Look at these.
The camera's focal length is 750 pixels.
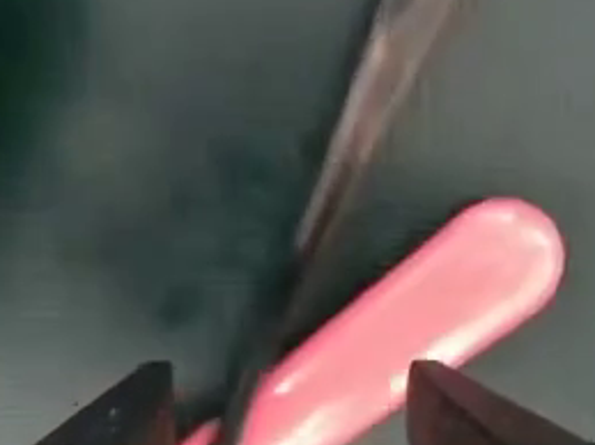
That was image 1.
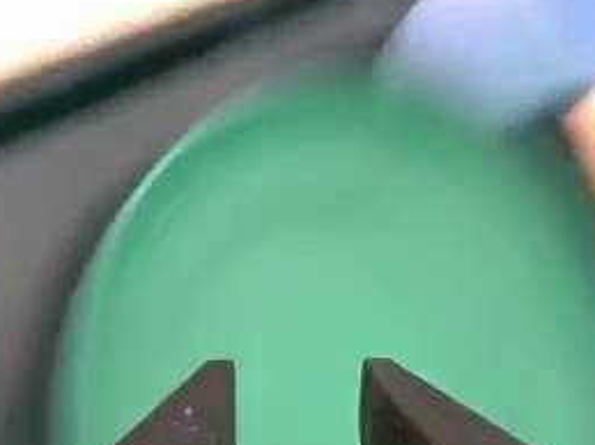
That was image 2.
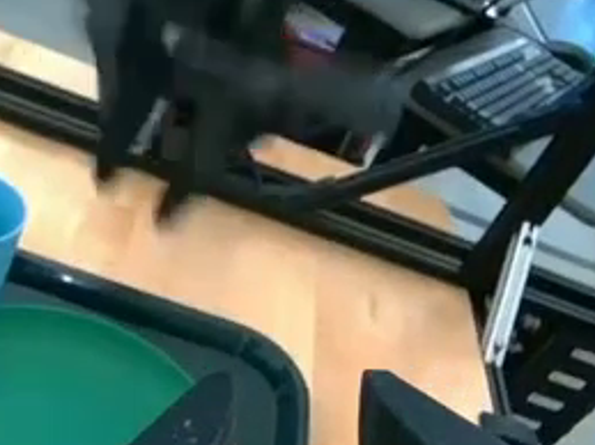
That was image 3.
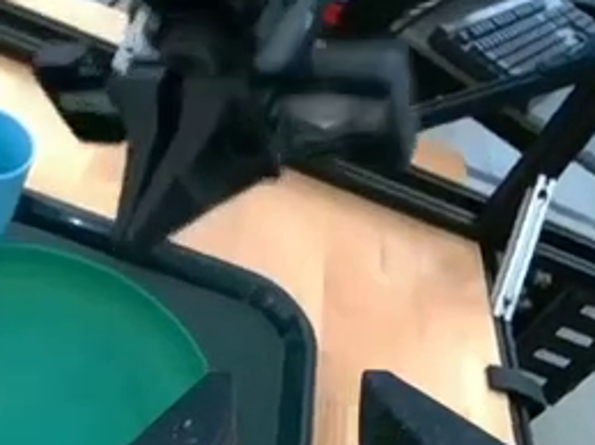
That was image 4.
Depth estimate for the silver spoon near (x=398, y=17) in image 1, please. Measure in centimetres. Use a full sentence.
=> The camera's distance to the silver spoon near (x=398, y=17) in image 1 comes out to 12.2 centimeters.
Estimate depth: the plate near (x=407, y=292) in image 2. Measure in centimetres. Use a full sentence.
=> The scene depth at the plate near (x=407, y=292) in image 2 is 32.3 centimeters.
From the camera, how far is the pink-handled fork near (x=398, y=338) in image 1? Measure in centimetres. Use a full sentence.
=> Measured from the camera, the pink-handled fork near (x=398, y=338) in image 1 is 12.3 centimeters away.
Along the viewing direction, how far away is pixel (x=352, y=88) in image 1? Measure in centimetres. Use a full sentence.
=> The image puts pixel (x=352, y=88) in image 1 at a depth of 12.3 centimeters.
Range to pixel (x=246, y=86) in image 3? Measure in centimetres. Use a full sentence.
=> Pixel (x=246, y=86) in image 3 has a depth from the camera of 30.1 centimeters.
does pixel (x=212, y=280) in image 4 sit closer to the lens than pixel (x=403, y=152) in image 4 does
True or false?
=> False.
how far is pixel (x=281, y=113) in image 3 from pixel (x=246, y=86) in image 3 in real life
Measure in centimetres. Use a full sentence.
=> Between pixel (x=246, y=86) in image 3 and pixel (x=281, y=113) in image 3, the distance is 1.8 centimeters.
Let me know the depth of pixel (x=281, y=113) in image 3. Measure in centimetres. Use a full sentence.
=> Relative to the camera, pixel (x=281, y=113) in image 3 sits at a depth of 29.9 centimeters.
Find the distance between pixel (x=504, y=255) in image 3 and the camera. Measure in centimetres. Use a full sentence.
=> Pixel (x=504, y=255) in image 3 sits 82.4 centimeters from the camera.
